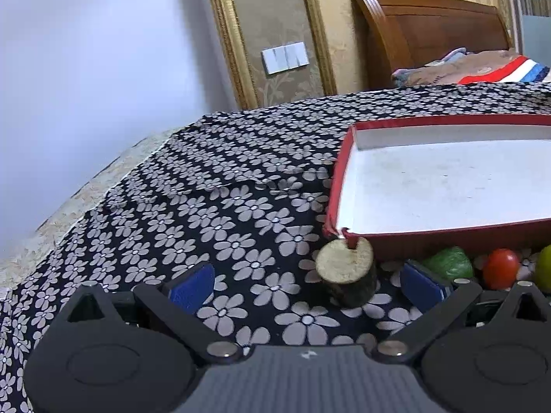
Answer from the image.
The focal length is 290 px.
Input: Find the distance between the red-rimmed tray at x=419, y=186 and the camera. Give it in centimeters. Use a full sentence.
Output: The z-distance from the camera to the red-rimmed tray at x=419, y=186 is 26.8 centimeters.
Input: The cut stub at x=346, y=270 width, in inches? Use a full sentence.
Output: Edge to edge, the cut stub at x=346, y=270 spans 1.3 inches.
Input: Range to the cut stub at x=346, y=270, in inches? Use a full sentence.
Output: The distance from the camera to the cut stub at x=346, y=270 is 6.4 inches.
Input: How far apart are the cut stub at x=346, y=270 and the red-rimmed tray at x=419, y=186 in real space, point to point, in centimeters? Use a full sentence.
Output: The vector from the cut stub at x=346, y=270 to the red-rimmed tray at x=419, y=186 has a length of 14.5 centimeters.
